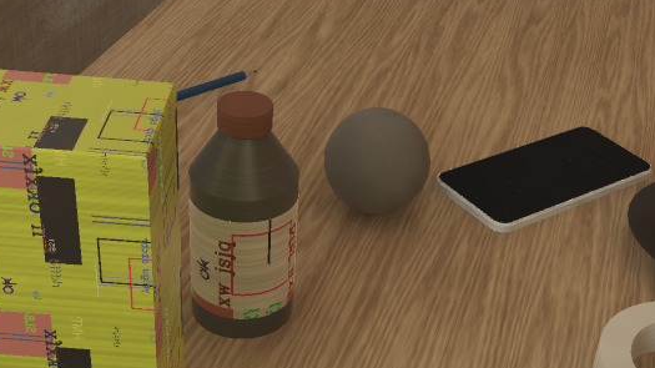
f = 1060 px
**Question:** What distance is there between point (648, 91) and the bottle at (242, 222)? Use a full sentence.
**Answer:** Taking depth into account, point (648, 91) and the bottle at (242, 222) are 485 mm apart.

**Question:** Let me know the depth of the bottle at (242, 222). Use a full sentence.
**Answer:** The bottle at (242, 222) sits 573 mm from the camera.

**Question:** Report the depth difference of point (552, 215) with respect to point (212, 213). Use a full sentence.
**Answer:** Seen from the camera, point (552, 215) lies further off than point (212, 213) by about 167 mm.

**Question:** Find the distance between the ball at (377, 160) and the camera. Use a full sentence.
**Answer:** The camera is separated from the ball at (377, 160) by 687 mm.

**Question:** Which has the larger distance to the camera, point (648, 91) or point (317, 216)? Use a full sentence.
**Answer:** Of point (648, 91) and point (317, 216), the more remote from the camera is point (648, 91).

